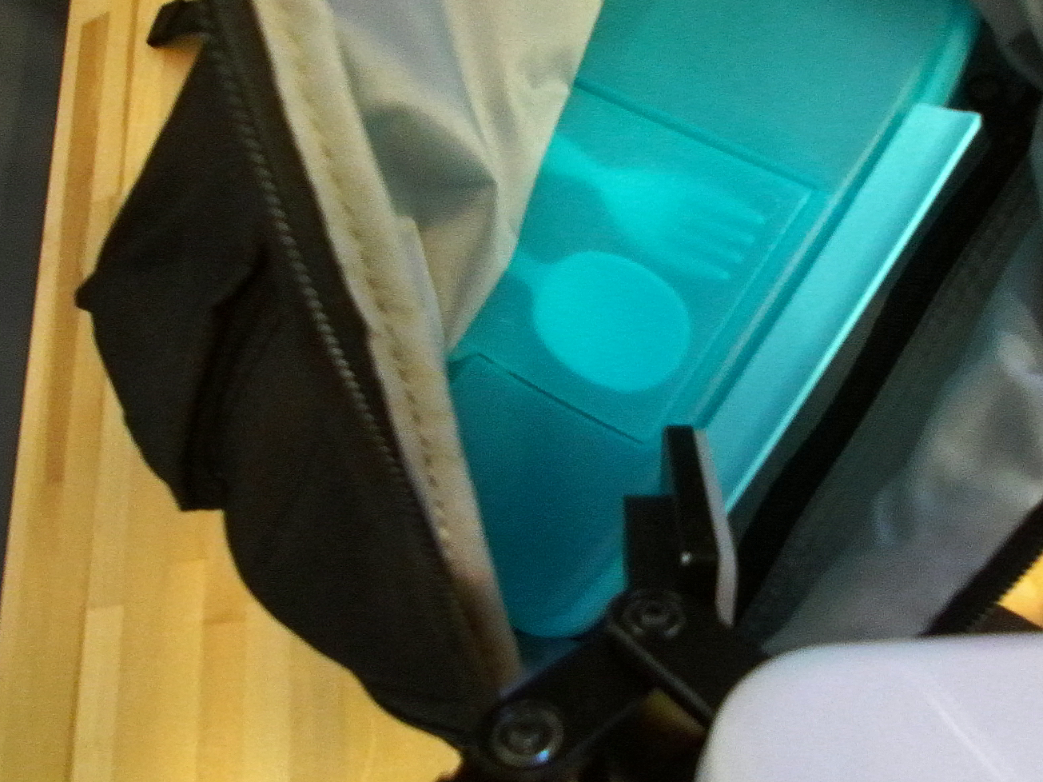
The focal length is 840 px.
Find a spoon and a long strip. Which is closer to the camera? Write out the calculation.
Spoon: at (611, 324), depth ≈ 23.1 cm
Long strip: at (848, 305), depth ≈ 20.8 cm
Depths: 20.8 < 23.1
Closer to the camera: long strip
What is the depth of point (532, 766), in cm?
9.1
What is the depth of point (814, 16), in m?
0.230
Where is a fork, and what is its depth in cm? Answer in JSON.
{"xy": [670, 226], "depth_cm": 23.1}
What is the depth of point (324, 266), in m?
0.125
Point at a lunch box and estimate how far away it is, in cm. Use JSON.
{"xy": [534, 465], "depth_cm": 23.0}
